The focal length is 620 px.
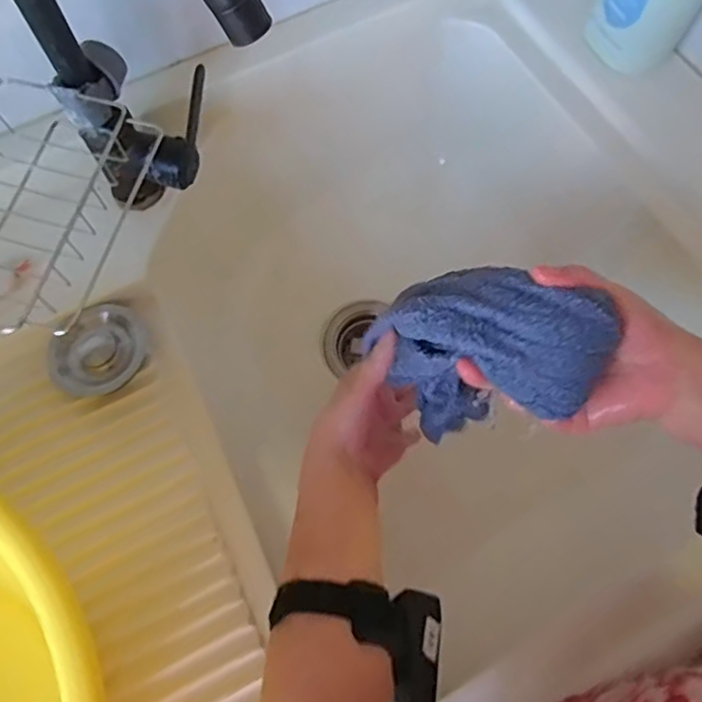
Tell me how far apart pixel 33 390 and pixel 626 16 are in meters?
0.638

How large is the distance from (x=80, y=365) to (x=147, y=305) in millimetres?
76

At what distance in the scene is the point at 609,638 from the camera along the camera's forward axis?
55.4 centimetres

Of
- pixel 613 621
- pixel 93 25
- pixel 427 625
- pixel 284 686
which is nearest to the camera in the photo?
pixel 284 686

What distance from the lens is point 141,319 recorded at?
539mm

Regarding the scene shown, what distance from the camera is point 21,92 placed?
44.1cm

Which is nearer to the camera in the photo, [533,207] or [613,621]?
[613,621]

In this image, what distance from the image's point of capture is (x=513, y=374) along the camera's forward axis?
14.04 inches

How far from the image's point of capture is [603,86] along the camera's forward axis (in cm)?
59.2

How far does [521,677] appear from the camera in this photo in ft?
1.807

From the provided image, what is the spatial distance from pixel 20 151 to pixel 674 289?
565 mm

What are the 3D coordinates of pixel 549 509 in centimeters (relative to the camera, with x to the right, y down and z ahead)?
(17.8, 13.9, 58.7)

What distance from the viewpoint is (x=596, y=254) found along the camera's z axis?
2.014 feet

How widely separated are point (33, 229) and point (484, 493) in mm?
445

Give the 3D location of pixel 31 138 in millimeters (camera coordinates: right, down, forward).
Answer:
(-245, -163, 448)

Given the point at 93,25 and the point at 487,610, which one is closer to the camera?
the point at 93,25

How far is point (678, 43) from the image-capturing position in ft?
1.937

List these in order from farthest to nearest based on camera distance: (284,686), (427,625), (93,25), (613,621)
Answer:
(613,621), (93,25), (427,625), (284,686)

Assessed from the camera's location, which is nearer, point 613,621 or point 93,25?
point 93,25

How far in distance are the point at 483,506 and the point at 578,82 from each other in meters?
0.417

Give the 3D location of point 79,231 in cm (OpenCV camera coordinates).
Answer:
(-19.1, -8.4, 41.9)

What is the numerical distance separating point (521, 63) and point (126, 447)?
21.16 inches

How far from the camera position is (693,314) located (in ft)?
1.860
